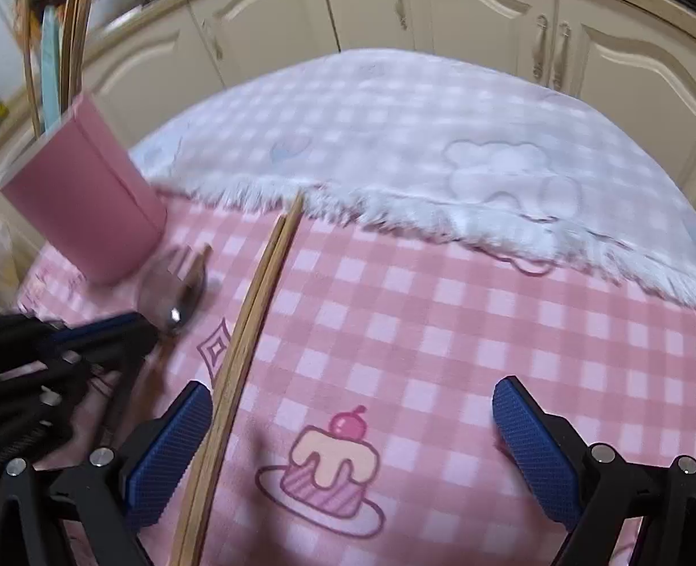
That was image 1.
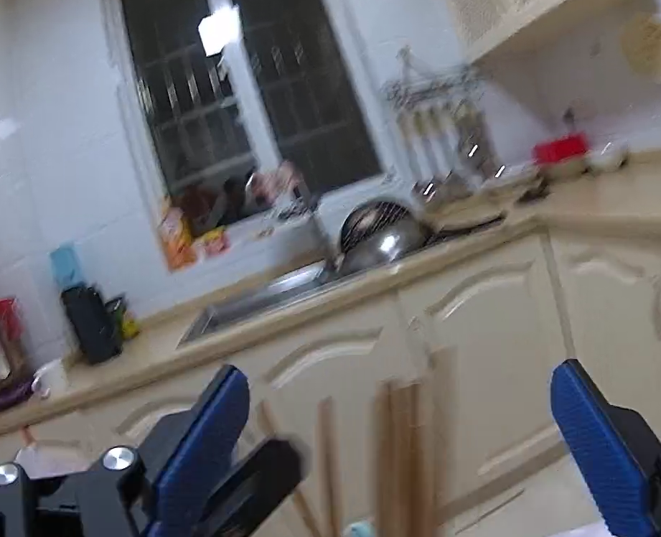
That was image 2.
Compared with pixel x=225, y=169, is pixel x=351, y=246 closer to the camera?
yes
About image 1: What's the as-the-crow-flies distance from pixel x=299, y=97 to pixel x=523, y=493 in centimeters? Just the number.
30.2
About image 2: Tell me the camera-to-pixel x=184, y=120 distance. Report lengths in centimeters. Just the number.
155.6
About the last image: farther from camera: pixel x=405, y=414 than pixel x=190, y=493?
yes
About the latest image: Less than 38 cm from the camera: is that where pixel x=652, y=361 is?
no
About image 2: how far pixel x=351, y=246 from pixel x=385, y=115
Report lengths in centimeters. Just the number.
57.6
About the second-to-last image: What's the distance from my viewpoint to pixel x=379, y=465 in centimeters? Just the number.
12.2
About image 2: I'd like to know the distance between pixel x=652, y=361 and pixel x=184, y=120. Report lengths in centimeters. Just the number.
167.1
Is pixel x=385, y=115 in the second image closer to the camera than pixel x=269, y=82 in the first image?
no
